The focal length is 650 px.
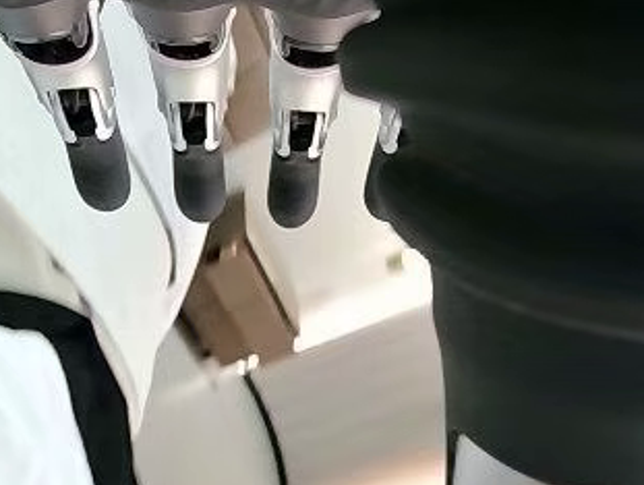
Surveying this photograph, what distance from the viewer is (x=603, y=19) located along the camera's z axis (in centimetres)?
5.0

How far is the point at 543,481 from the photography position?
6.1 centimetres

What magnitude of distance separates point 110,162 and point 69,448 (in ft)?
0.833

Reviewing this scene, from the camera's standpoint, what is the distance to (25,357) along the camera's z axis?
341 mm

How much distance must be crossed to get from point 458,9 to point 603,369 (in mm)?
31

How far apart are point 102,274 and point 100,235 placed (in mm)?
55

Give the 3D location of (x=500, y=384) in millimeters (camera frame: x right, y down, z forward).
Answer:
(17, 13, 61)

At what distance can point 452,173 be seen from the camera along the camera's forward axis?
0.062m

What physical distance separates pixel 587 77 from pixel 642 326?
0.062ft

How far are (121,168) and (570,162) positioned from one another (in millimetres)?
135

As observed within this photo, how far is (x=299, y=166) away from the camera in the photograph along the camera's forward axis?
171mm

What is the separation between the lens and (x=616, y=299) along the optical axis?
52 millimetres

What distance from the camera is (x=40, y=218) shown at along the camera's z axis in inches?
22.85

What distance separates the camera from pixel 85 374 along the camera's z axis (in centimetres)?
43.9

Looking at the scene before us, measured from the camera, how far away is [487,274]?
0.058 meters

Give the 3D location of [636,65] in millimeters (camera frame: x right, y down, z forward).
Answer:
(21, -11, 49)

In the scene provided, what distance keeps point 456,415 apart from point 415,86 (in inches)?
1.30

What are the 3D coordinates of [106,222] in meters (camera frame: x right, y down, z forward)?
(-0.244, -0.023, 0.726)
